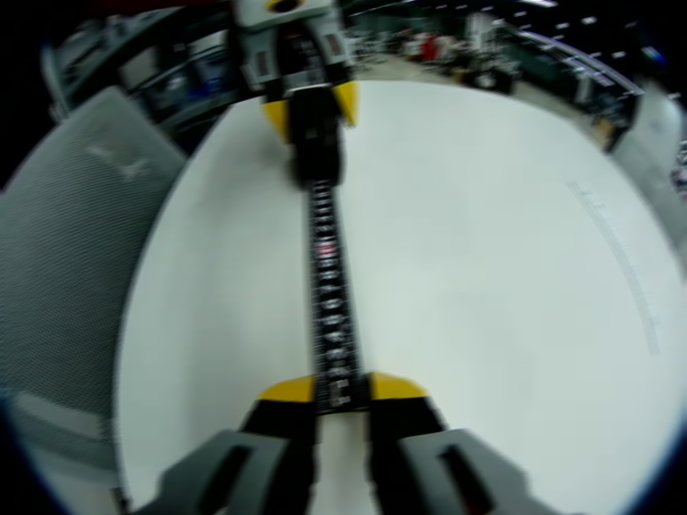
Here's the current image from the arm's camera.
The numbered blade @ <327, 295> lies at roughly 14 centimetres from the camera.
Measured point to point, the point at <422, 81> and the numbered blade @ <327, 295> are 420 centimetres apart.
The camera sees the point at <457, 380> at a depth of 12 centimetres.
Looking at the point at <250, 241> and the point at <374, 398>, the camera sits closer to the point at <374, 398>.
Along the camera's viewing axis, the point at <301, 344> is 14 centimetres out.
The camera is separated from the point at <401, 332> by 14 centimetres.
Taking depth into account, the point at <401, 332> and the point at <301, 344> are 6 centimetres apart.
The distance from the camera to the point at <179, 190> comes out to 25 centimetres.
